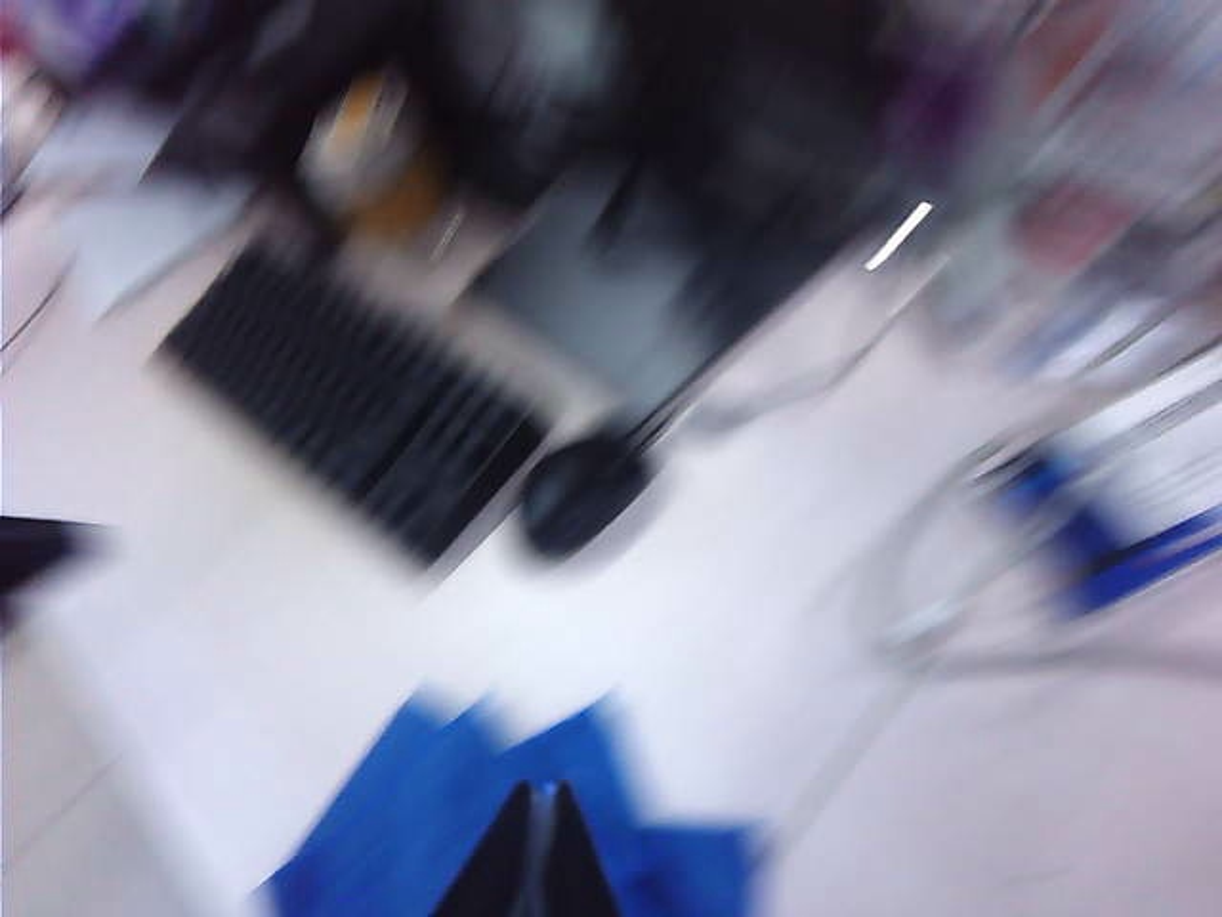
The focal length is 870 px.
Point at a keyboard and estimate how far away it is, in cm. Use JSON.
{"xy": [354, 402], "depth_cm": 63.4}
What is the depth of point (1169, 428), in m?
0.46
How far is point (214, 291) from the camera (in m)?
0.76
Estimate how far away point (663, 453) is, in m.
0.57
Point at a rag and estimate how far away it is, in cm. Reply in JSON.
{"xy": [401, 824], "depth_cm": 48.3}
